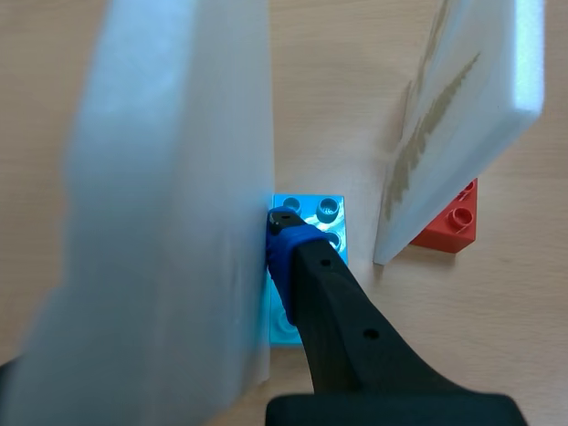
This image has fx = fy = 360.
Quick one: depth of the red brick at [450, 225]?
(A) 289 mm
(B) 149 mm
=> B
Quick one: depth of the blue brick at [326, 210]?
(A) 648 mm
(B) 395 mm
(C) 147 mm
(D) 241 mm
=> C
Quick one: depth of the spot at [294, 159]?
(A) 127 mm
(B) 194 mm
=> B
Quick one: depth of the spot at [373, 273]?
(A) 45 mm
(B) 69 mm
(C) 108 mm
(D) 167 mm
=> D
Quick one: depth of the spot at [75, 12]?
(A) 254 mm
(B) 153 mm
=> A
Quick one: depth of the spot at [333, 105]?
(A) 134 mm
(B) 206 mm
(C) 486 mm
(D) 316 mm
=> B
